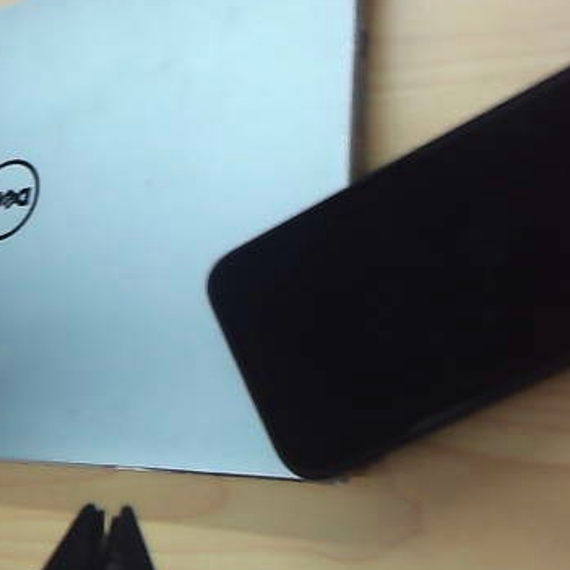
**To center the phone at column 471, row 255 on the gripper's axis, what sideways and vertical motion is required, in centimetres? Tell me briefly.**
It's 9.4 cm to the right and 3.6 cm down.

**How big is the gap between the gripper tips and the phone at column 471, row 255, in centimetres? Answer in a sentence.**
The distance from the fingertips to the phone at column 471, row 255 is 16.3 cm.

